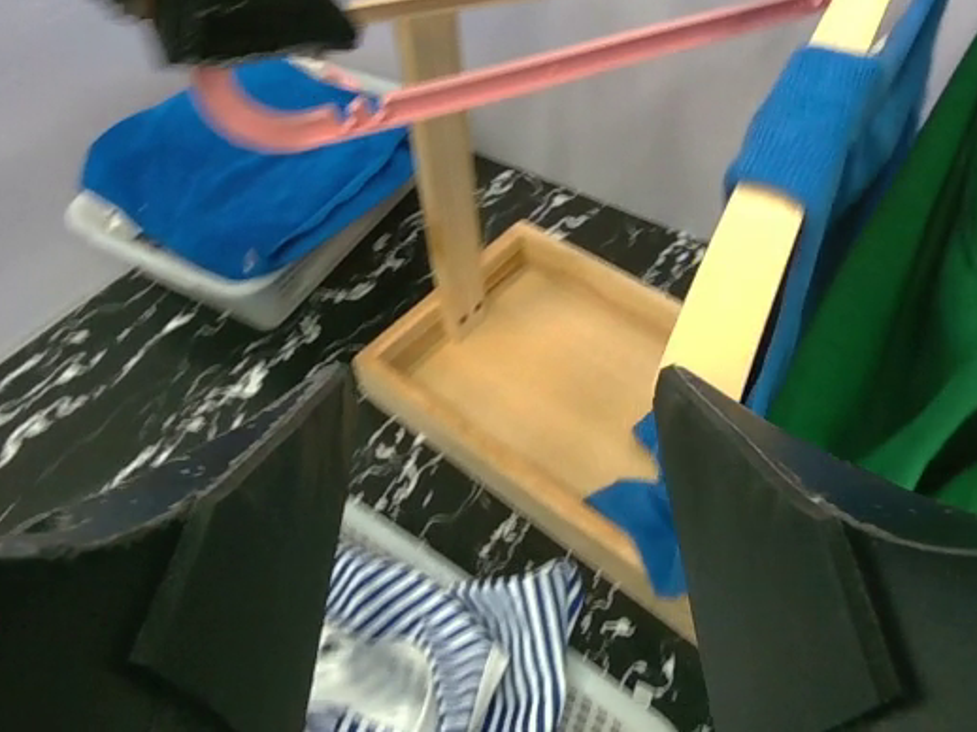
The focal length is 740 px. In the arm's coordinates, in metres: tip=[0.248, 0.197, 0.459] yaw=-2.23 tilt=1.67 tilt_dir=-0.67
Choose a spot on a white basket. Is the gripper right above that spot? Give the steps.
White basket: pixel (602, 704)
Spot straight below the gripper: below the image
Error right in the image ~ 0.035 m
Error up in the image ~ 0.040 m
Image right, in the arm's axes = (cos(yaw), sin(yaw)) = (cos(-2.23), sin(-2.23)) = (-0.612, -0.790)
Image up, in the arm's axes = (-sin(yaw), cos(yaw)) = (0.790, -0.612)
Move = error right * image right + error up * image up = 0.035 * (-0.612, -0.790) + 0.040 * (0.790, -0.612) = (0.010, -0.052) m
Goal = tip + move = (0.248, 0.197) + (0.010, -0.052) = (0.258, 0.145) m
Length of the move = sqrt(0.010**2 + (-0.052)**2) = 0.053 m
Lined up (within 0.02 m)? 0.053 >= 0.02, so no
